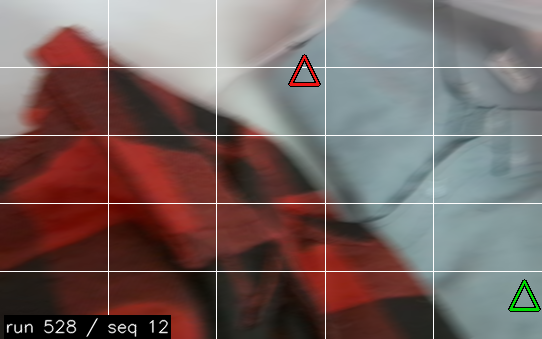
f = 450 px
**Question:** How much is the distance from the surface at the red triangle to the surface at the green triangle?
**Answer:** 0.215 metres

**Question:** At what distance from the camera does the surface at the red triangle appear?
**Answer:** 0.349 metres

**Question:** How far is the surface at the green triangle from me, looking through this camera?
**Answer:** 0.370 metres

